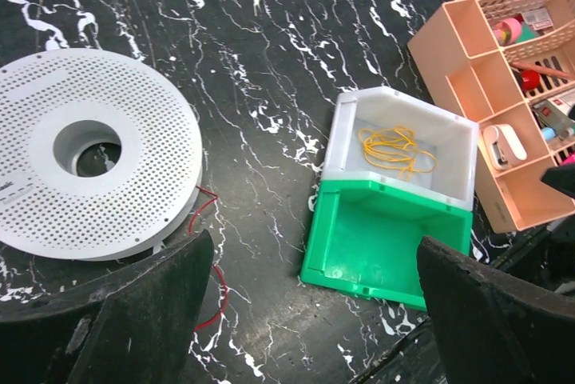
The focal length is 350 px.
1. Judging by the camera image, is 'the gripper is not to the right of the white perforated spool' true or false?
false
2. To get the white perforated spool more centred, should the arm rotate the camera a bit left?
yes
